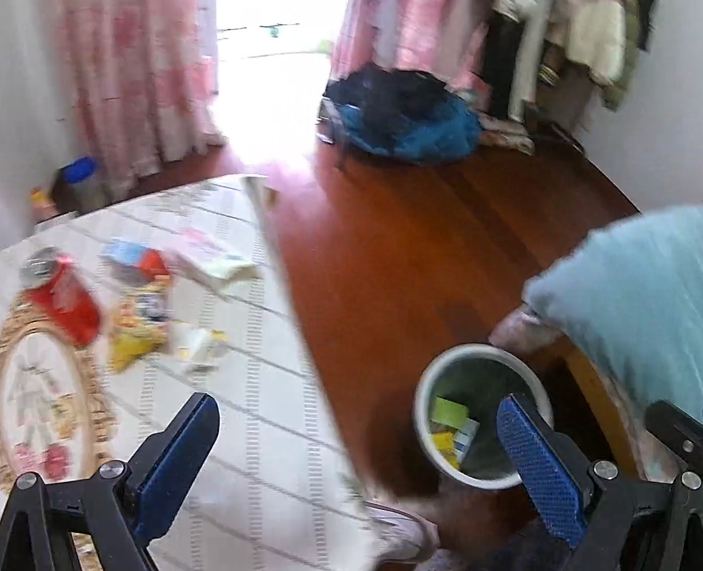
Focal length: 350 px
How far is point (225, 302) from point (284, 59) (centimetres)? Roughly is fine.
240 centimetres
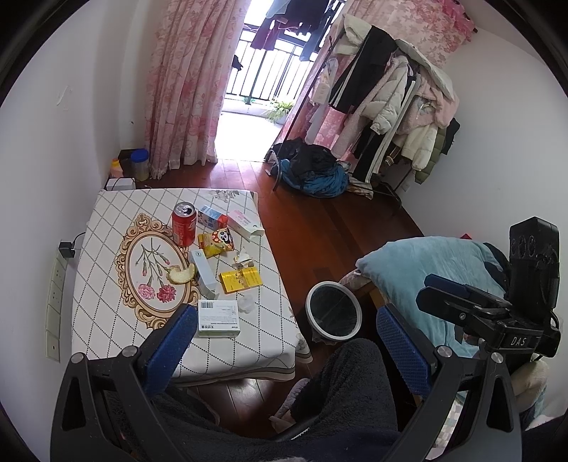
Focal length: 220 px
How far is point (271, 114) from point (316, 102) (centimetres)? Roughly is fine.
162 centimetres
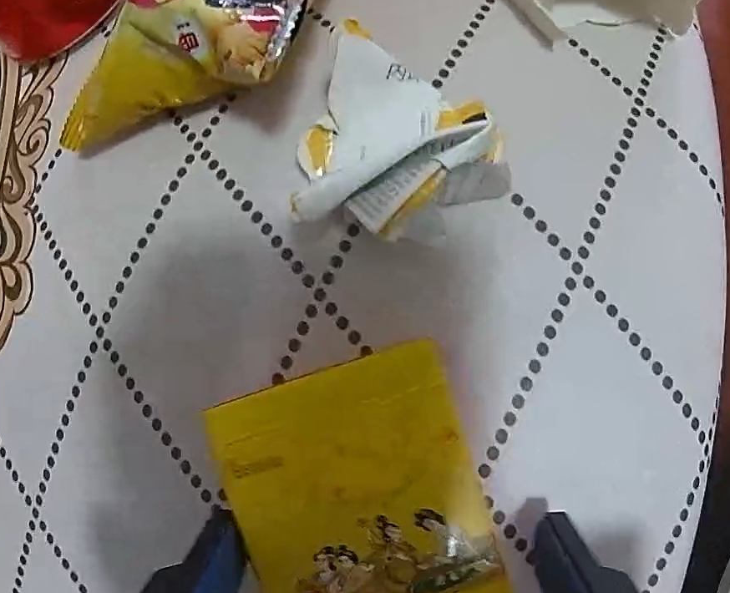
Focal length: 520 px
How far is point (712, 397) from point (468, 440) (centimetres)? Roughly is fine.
7 centimetres
